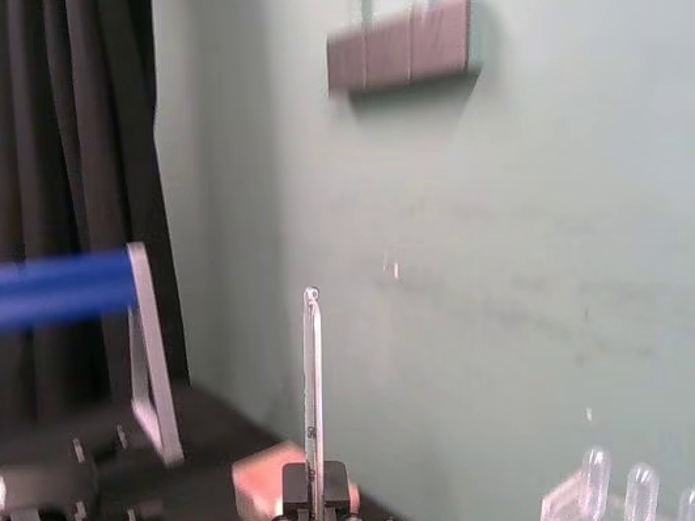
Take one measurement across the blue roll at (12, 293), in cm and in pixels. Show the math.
Physical size: about 7.8 cm
Endpoints: (9, 264), (17, 330)
Apparent size = sqrt((17 - 9)^2 + (330 - 264)^2) = 66 px
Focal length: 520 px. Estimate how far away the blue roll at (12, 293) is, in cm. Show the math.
Distance = focal length * physical size / apparent size = 520 * 7.8 / 66 = 61.5 cm
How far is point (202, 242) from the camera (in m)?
1.391
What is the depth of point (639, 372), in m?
0.582
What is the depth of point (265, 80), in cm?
103.6
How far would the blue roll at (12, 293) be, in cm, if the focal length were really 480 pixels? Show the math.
Distance = focal length * physical size / apparent size = 480 * 7.8 / 66 = 56.7 cm
